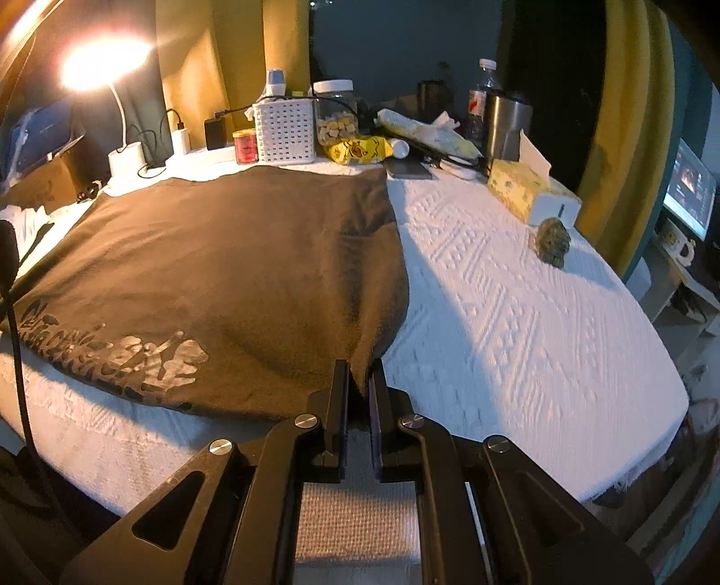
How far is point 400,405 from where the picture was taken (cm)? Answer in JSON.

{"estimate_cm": 8.9}

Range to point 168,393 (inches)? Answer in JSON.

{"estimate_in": 4.9}

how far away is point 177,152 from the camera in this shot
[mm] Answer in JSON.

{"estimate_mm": 434}

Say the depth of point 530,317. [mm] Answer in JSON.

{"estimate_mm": 185}

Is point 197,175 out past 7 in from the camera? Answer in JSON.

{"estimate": true}

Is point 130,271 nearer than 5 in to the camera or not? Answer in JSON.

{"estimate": false}

